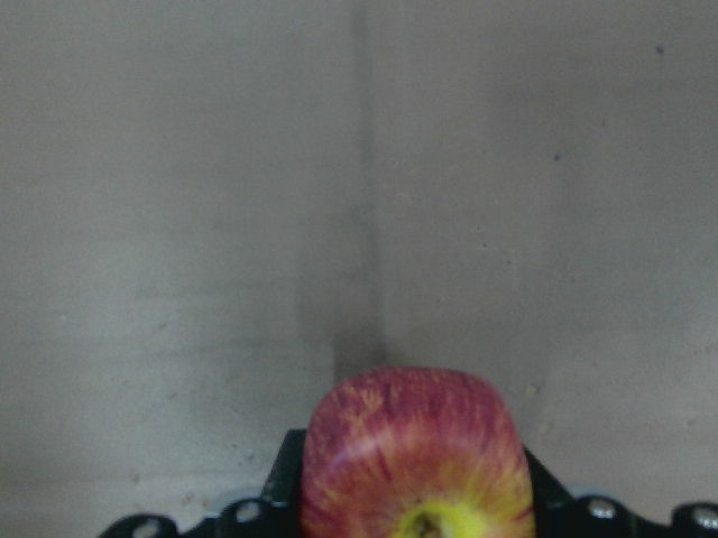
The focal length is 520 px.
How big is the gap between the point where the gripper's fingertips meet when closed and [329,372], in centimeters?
3.5

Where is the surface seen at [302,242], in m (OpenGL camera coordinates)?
(-0.019, 0.009, -0.169)

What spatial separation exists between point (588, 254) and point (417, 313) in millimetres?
58

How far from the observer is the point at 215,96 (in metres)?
0.166

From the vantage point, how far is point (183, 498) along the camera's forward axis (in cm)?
17.6

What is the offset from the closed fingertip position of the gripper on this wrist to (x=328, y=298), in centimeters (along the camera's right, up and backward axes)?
(-2.3, 4.9, -1.0)

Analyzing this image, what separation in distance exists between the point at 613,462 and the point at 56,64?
22.4 cm

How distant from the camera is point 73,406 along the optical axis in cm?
17.4

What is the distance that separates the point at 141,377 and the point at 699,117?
20.0cm

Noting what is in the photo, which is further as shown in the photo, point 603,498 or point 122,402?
point 122,402

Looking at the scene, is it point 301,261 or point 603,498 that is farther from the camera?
point 301,261

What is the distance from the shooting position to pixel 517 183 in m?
0.167

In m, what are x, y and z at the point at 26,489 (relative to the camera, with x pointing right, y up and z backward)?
(-0.114, -0.075, -0.177)

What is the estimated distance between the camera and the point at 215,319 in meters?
0.171

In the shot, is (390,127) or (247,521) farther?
(390,127)

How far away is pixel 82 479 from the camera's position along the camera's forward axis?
0.176 m

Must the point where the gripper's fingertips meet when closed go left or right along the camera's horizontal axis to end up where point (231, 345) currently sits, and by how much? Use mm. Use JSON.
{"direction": "left", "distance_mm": 55}

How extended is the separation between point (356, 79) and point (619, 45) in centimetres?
8.4

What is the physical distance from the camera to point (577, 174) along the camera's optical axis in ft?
0.548

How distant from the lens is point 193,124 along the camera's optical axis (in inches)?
6.56

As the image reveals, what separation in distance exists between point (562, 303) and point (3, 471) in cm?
19.6

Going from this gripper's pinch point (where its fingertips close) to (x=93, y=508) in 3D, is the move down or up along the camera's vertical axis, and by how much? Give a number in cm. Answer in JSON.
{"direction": "down", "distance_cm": 2.3}

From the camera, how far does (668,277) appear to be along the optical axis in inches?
6.67

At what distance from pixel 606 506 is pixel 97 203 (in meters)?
0.166

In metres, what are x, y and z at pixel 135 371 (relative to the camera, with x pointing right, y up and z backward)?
(-0.075, -0.033, -0.173)
